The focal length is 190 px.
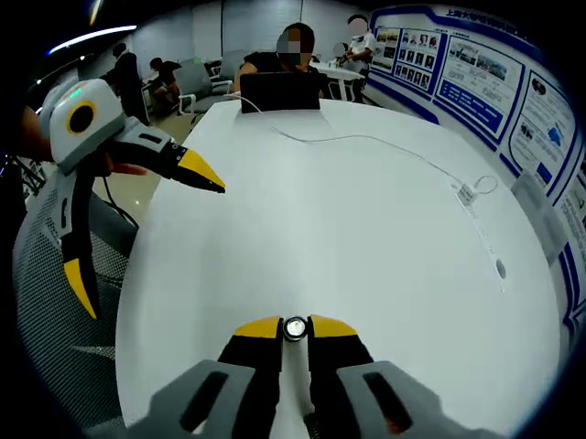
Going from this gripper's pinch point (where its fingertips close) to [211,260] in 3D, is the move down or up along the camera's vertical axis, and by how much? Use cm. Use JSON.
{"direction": "up", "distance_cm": 2.5}

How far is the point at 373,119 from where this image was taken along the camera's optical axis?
1.619 ft

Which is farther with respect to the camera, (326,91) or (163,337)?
(326,91)

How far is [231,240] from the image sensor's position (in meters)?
0.210

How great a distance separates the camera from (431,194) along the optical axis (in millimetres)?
293

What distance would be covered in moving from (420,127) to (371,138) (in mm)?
360

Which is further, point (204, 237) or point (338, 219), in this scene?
point (338, 219)

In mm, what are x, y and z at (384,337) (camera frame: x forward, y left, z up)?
(152, -86, -109)

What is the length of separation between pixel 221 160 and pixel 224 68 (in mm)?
2837

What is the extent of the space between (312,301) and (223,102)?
2.210 ft

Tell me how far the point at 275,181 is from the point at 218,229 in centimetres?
10.9

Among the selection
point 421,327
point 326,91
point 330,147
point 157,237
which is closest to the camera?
point 421,327

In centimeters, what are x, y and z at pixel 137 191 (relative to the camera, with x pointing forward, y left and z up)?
(137.8, 154.0, 33.8)

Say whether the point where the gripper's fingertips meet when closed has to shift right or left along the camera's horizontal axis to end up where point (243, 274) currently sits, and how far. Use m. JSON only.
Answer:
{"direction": "left", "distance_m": 0.058}

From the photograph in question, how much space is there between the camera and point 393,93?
101.07 inches

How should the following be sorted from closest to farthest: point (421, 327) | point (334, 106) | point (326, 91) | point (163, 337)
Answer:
point (163, 337)
point (421, 327)
point (334, 106)
point (326, 91)

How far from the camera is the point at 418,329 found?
15.4 centimetres

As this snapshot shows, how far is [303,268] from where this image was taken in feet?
0.641

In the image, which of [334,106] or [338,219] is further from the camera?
[334,106]

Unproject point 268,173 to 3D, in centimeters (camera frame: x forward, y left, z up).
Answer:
(28.6, 4.3, 8.2)

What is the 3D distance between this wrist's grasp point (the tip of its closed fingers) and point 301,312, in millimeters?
46

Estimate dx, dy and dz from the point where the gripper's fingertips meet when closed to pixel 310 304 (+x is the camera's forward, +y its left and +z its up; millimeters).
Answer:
(47, -10, -12)

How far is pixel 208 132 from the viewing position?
38.2 cm

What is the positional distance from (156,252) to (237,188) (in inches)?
5.64

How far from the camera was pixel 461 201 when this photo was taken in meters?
0.291

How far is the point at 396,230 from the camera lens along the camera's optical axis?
0.765ft

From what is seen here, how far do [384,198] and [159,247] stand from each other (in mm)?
320
